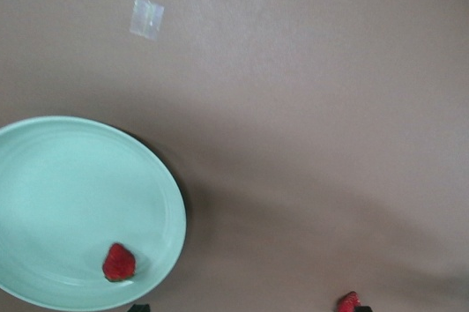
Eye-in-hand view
<question>How wide is the red strawberry at <119, 263> where the fingers would close on it? Report lengths in inches. No need to be exact. Digits only.</question>
<answer>1</answer>
<question>Depth to the red strawberry at <119, 263>, please. Report lengths in inches. No need to be exact. Digits only.</question>
<answer>13</answer>
<question>I'd like the distance from the camera to the plate at <78, 188>. Report lengths in inches. No need to be exact. Digits only.</question>
<answer>13</answer>
